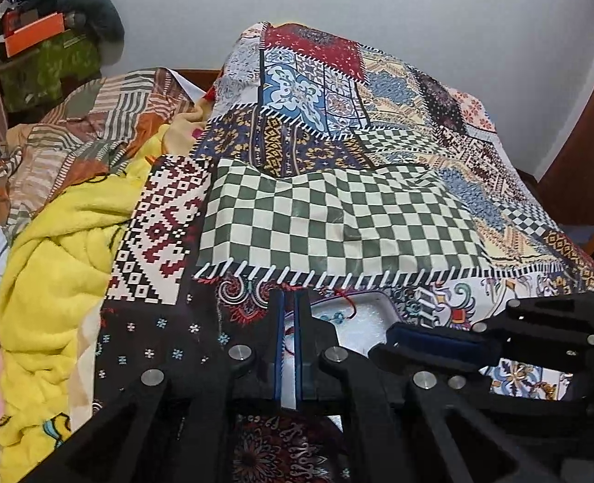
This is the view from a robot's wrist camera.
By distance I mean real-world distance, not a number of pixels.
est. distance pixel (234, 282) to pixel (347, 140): 34.4 centimetres
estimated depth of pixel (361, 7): 95.4 centimetres
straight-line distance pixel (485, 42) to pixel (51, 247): 185.3 centimetres
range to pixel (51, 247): 19.9 centimetres
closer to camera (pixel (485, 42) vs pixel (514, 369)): Pixel (514, 369)
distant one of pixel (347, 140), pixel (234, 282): Pixel (347, 140)
